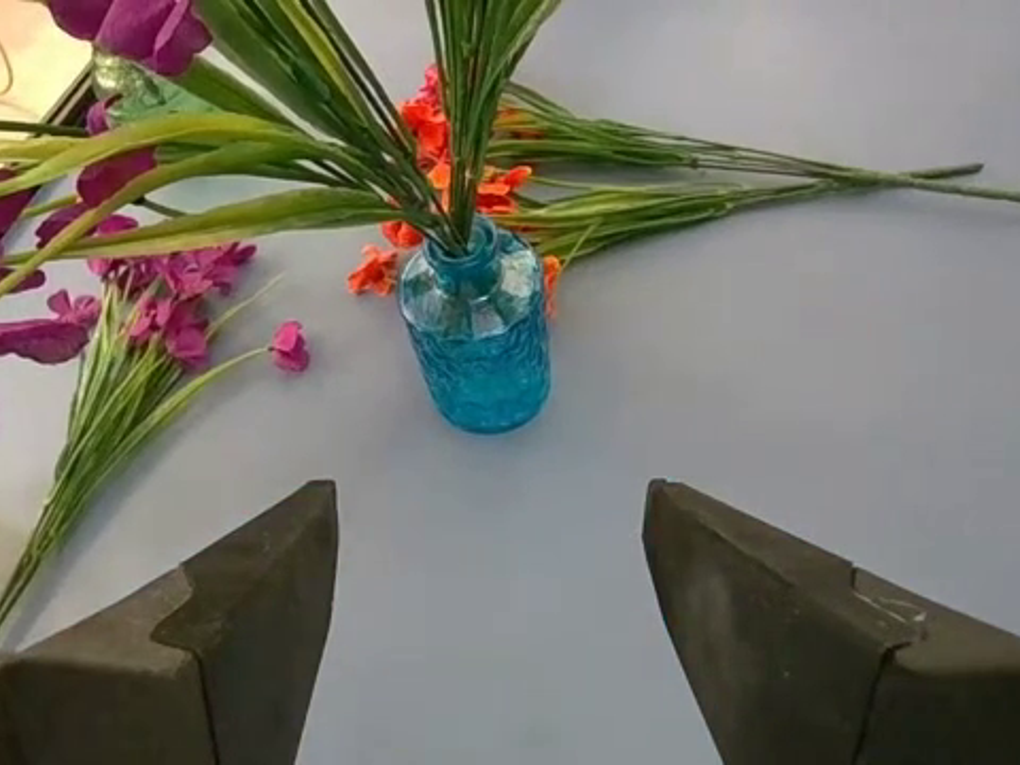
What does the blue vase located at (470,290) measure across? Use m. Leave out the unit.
0.057
